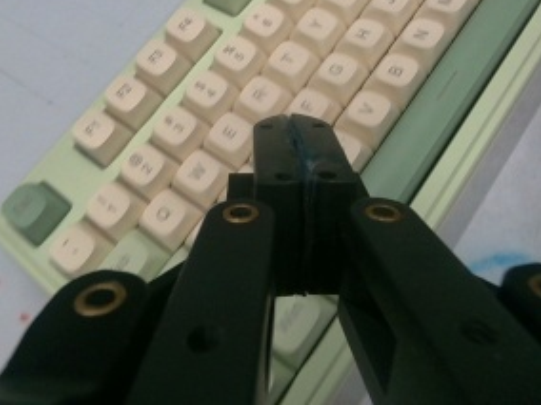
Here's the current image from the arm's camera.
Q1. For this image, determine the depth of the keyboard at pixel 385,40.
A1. Looks like 15.7 cm.

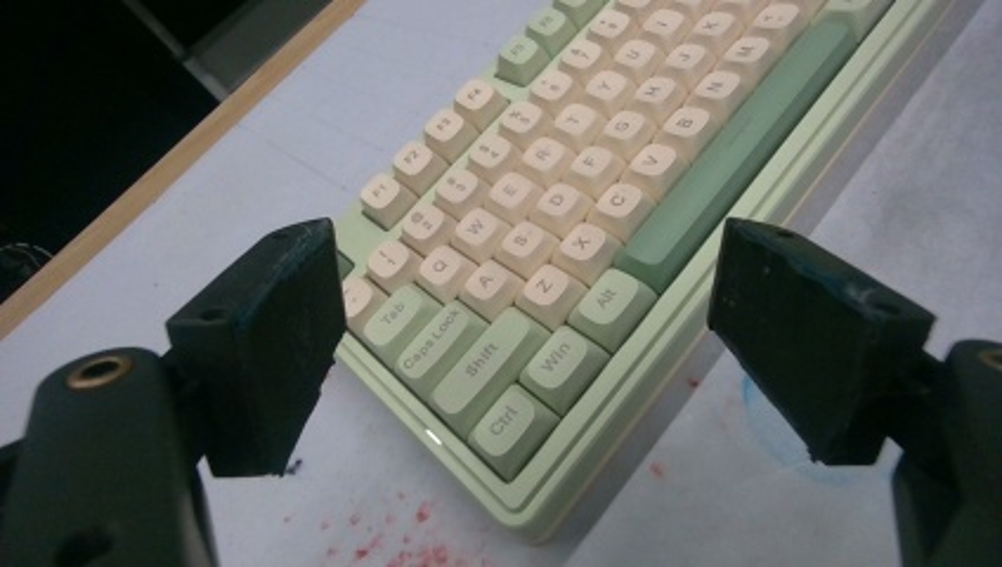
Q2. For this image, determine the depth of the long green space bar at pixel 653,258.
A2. Looks like 15.2 cm.

